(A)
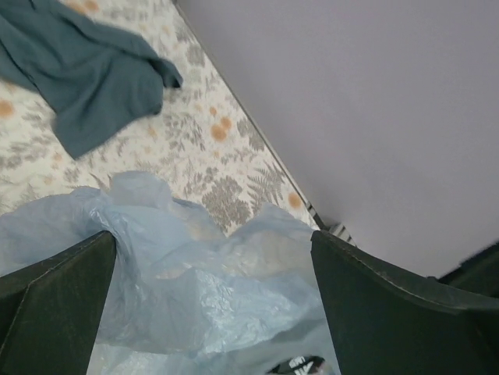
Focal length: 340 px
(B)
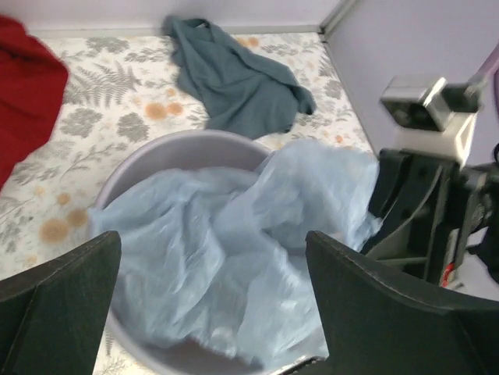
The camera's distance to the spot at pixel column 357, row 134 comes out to 85.3 centimetres.
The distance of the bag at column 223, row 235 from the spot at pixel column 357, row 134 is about 66.9 centimetres.
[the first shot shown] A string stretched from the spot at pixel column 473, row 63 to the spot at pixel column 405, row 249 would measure 41.5 centimetres.
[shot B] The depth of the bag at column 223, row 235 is 27.2 centimetres.
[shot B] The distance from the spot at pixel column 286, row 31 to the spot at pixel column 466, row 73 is 41.7 centimetres.
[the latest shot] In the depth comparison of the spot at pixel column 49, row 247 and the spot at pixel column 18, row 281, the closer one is the spot at pixel column 18, row 281.
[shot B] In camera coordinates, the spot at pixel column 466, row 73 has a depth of 72.2 centimetres.
